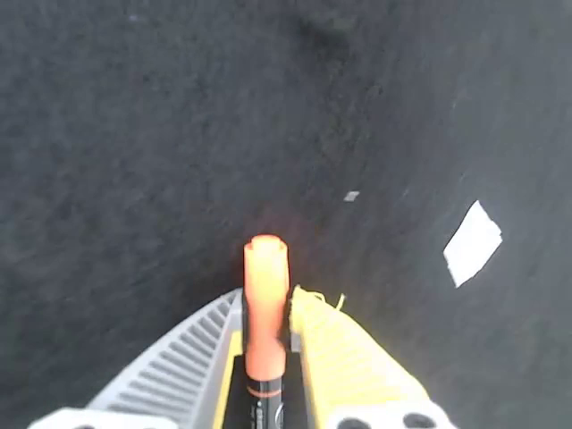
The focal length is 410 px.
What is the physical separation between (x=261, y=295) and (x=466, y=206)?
3.30 inches

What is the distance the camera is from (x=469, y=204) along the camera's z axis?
148 mm

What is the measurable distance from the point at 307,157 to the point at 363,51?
3.4cm

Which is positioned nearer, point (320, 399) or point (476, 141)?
point (320, 399)

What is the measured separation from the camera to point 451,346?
164mm

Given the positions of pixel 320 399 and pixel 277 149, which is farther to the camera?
pixel 277 149

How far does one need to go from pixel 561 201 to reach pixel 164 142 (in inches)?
6.09

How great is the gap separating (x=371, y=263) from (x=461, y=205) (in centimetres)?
4.0

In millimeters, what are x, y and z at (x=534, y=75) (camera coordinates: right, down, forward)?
(90, -48, 142)

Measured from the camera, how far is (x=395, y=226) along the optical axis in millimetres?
140

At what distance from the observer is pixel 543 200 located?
16.0cm

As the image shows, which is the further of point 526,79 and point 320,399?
point 526,79

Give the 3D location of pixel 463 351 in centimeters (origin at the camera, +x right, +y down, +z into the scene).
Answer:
(7.6, 5.7, 16.7)

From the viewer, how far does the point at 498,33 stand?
13.2 centimetres

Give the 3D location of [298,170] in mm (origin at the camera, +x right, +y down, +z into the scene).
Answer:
(7, -13, 124)

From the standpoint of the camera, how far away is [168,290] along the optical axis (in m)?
0.122

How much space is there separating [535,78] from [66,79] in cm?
14.9

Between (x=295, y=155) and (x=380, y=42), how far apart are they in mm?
41

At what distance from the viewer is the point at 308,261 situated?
13.4 centimetres

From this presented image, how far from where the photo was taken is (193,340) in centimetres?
9.8

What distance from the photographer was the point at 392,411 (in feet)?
0.261
